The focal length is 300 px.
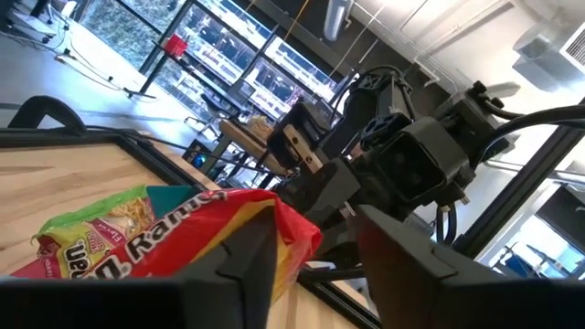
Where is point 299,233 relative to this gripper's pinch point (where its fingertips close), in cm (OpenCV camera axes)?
(-0.8, 0.4, -0.5)

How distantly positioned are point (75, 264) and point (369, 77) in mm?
483

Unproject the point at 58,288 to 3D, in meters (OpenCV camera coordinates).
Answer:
(-0.028, 0.014, 0.034)

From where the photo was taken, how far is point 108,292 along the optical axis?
35 millimetres

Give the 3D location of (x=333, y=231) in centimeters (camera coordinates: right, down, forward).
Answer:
(2.5, 4.2, 19.3)

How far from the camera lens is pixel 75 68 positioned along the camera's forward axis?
11.765ft

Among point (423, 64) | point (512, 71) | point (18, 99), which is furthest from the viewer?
point (423, 64)

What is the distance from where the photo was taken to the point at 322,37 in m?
4.427

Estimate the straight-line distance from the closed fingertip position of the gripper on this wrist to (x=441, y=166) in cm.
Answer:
12.3

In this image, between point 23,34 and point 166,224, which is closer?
point 166,224

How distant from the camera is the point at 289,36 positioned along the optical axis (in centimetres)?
444.4

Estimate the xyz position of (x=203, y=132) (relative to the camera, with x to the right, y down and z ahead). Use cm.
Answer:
(-139.1, -52.6, 452.1)

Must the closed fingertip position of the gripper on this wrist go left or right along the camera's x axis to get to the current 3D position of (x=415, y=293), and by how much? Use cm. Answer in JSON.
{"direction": "right", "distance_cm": 1.7}

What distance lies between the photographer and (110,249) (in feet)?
0.798

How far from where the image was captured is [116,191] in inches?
19.10

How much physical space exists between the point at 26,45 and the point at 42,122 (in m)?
3.905

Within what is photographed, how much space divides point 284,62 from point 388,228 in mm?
4652

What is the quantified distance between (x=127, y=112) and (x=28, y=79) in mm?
934

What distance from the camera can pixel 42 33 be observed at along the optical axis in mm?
3623

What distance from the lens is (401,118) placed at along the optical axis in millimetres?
304

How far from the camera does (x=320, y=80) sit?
4.449m

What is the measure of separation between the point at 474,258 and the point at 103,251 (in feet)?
2.151

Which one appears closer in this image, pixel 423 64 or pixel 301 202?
pixel 301 202

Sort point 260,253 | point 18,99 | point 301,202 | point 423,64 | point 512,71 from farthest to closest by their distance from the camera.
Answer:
point 423,64 > point 512,71 > point 18,99 > point 301,202 > point 260,253

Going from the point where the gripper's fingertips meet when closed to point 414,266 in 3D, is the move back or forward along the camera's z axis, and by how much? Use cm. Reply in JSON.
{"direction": "back", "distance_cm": 4.3}

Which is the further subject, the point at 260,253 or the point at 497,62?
the point at 497,62

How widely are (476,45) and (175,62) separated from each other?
157.08 inches
